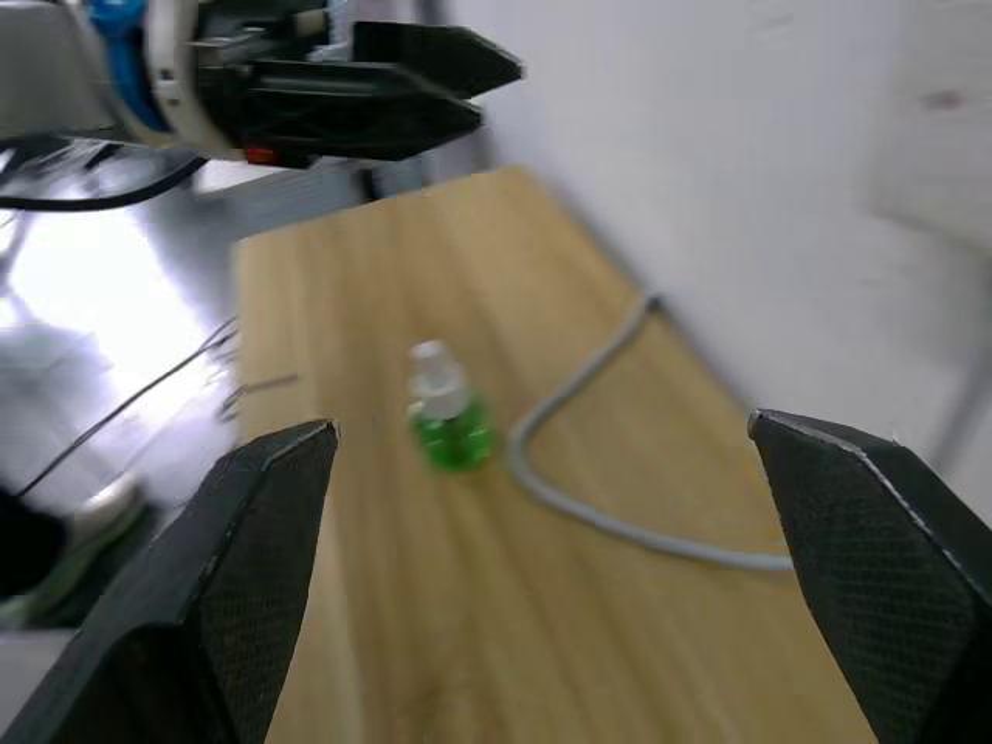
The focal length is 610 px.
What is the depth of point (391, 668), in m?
0.281
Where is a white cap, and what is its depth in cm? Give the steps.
Pixel: (439, 386)
Edge pixels: (424, 343), (449, 417)
Apparent span = √((449 - 424)² + (417 - 343)²) = 78 px
Real span ≈ 4.0 cm
Distance = focal length × real span / apparent span = 610 × 4.0 / 78 = 31.3 cm
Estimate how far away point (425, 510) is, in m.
0.342
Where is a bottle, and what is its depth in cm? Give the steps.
Pixel: (450, 422)
Edge pixels: (409, 417), (477, 395)
Apparent span = √((477 - 409)² + (417 - 395)²) = 71 px
Real span ≈ 3.8 cm
Distance = focal length × real span / apparent span = 610 × 3.8 / 71 = 32.6 cm
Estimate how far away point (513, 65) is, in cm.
22.6
